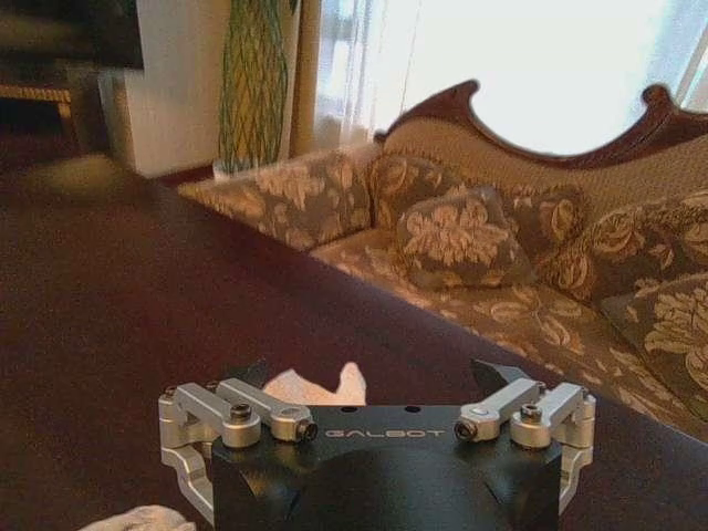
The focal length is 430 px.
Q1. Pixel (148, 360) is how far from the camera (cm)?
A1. about 33.6 centimetres

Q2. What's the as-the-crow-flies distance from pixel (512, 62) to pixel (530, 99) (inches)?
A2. about 7.0 inches

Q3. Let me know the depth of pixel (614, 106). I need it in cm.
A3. about 175.8 centimetres

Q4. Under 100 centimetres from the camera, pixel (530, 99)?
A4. no

